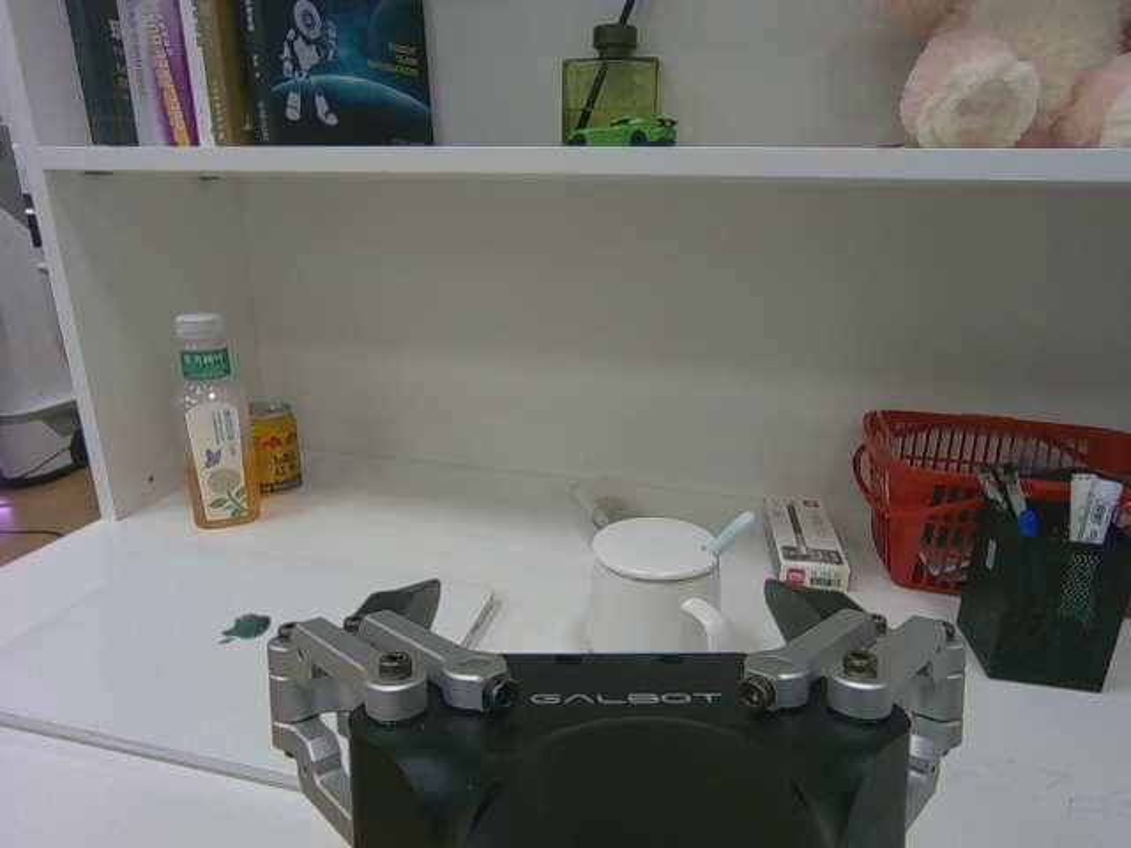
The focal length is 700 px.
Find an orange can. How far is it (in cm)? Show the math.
Location: (273, 419)
Endpoints: (271, 403), (281, 491)
Span in the image = √((281 - 271)² + (491 - 403)²) = 89 px
Actual span ≈ 9.5 cm
Depth = focal length × actual span / span in the image = 700 × 9.5 / 89 = 74.7 cm
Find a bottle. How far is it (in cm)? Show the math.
Location: (214, 401)
Endpoints: (201, 312), (228, 524)
Span in the image = √((228 - 201)² + (524 - 312)²) = 214 px
Actual span ≈ 20.2 cm
Depth = focal length × actual span / span in the image = 700 × 20.2 / 214 = 66.1 cm
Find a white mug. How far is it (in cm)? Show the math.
Location: (654, 605)
Endpoints: (592, 585), (720, 585)
Span in the image = 720 - 592 = 128 px
Actual span ≈ 8.0 cm
Depth = focal length × actual span / span in the image = 700 × 8.0 / 128 = 43.8 cm
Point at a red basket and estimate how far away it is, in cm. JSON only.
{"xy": [909, 493], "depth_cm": 55.3}
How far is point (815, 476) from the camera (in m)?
0.737
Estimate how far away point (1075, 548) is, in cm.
43.9
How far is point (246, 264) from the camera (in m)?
0.822
